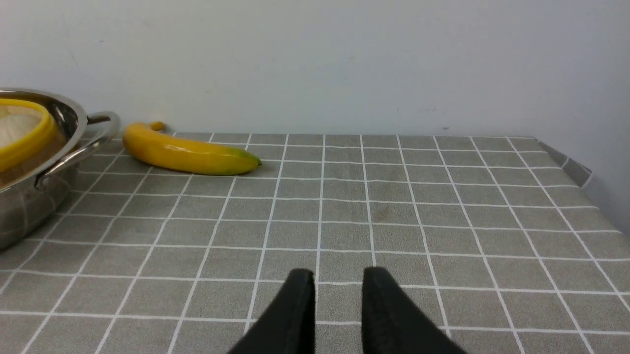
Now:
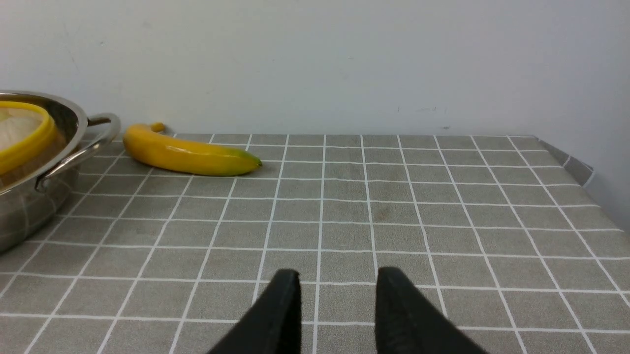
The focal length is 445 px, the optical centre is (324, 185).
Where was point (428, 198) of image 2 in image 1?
[427, 199]
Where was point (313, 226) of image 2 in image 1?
[312, 226]
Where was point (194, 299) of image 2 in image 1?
[193, 298]
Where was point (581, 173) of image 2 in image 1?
[579, 175]
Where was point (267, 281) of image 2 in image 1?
[266, 280]
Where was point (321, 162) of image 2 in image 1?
[320, 162]
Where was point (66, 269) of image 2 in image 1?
[65, 267]
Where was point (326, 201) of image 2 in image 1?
[325, 201]
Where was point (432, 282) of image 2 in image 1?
[430, 282]
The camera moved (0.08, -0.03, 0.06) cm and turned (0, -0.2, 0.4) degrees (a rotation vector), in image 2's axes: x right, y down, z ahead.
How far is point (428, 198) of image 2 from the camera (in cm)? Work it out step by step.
In image 1: (427, 199)
Lens distortion: small
With the camera's turn undone = (427, 199) rotated by (0, 0.2, -0.4) degrees = (429, 198)
Disparity in x = 429 - 428 = 1 px, too small to triangulate
Estimated depth ≈ 46.5 cm
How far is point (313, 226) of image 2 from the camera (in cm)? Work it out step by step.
In image 1: (312, 226)
Lens distortion: small
With the camera's turn undone = (312, 226) rotated by (0, 0.2, -0.4) degrees = (314, 226)
Disparity in x = 314 - 313 = 1 px, too small to triangulate
Estimated depth ≈ 42.4 cm
